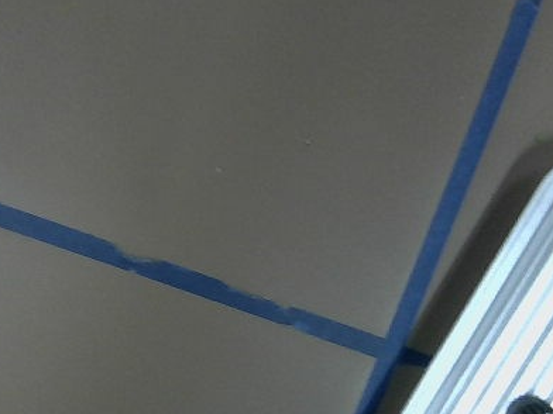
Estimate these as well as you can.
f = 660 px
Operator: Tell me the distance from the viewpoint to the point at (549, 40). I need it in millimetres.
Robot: 287
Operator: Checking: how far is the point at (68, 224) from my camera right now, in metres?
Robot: 0.286
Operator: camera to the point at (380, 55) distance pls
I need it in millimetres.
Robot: 285
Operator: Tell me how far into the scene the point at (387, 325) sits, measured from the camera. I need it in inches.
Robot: 11.6
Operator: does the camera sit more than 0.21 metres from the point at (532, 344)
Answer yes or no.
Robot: Yes.
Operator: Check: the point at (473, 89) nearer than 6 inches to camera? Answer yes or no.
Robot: No.
